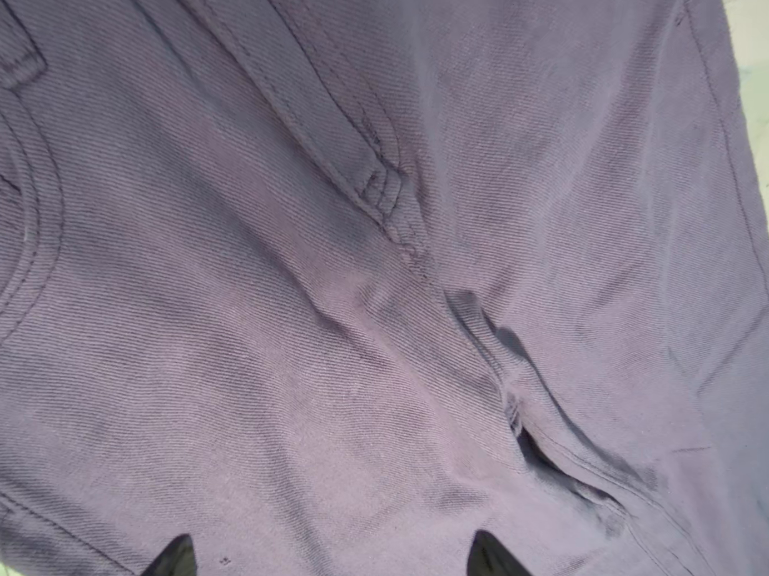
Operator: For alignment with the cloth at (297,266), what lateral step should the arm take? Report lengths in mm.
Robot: Left: 13 mm.
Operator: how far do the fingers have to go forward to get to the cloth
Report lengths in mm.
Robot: 95 mm.
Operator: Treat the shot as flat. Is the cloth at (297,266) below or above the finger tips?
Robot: Above.
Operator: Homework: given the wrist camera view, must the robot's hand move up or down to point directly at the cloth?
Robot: Up.
